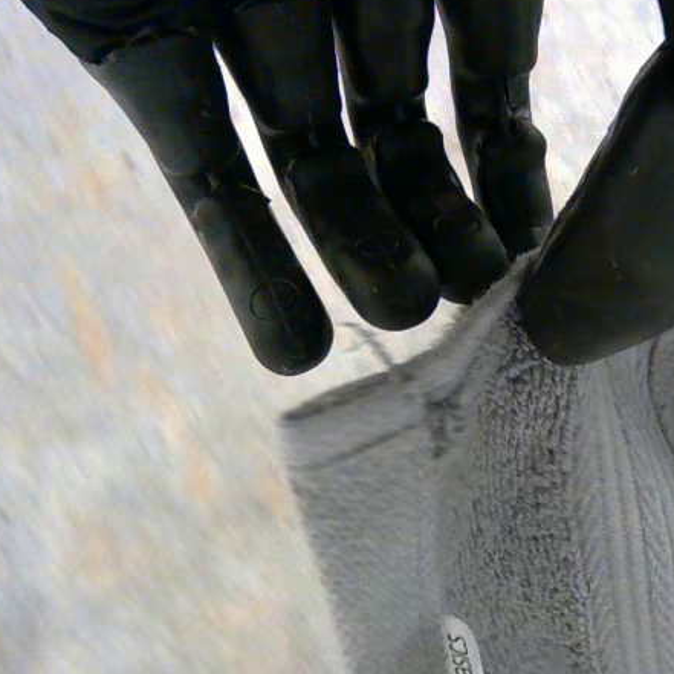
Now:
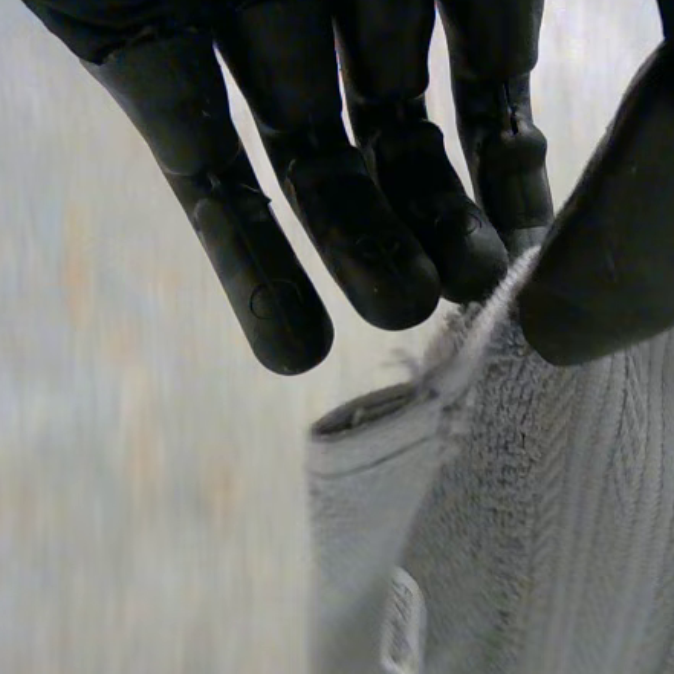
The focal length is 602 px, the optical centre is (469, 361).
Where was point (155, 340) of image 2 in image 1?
[176, 371]
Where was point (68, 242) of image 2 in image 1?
[70, 303]
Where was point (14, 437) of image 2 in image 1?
[83, 492]
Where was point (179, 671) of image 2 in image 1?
[286, 653]
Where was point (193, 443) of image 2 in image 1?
[239, 456]
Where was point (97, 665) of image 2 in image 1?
[215, 664]
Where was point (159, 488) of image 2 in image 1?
[221, 503]
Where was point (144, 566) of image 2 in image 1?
[228, 573]
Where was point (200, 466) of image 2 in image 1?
[252, 475]
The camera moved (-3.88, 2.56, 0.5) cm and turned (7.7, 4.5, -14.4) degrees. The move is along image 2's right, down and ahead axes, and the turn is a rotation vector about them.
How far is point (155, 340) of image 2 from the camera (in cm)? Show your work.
Match in image 1: (176, 371)
Lens distortion: small
With the camera's turn undone = (176, 371) rotated by (-7.7, -4.5, 14.4) degrees = (111, 371)
Parallax in x = 111 - 155 = -44 px
Pixels from centre = 111 - 469 = -358 px
Depth = (focal length * move right - pixels from centre * move ahead) / parallax = (602 * (-3.88) - (-358) * 0.5) / (-44) = (-2335.76 - (-179)) / (-44) = -2156.76 / (-44) = 49.0 cm
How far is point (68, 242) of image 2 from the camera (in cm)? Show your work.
Match in image 1: (70, 303)
Lens distortion: small
With the camera's turn undone = (70, 303) rotated by (-7.7, -4.5, 14.4) degrees = (24, 275)
Parallax in x = 24 - 68 = -44 px
Pixels from centre = 24 - 469 = -445 px
Depth = (focal length * move right - pixels from centre * move ahead) / parallax = (602 * (-3.88) - (-445) * 0.5) / (-44) = (-2335.76 - (-222.5)) / (-44) = -2113.26 / (-44) = 48.0 cm
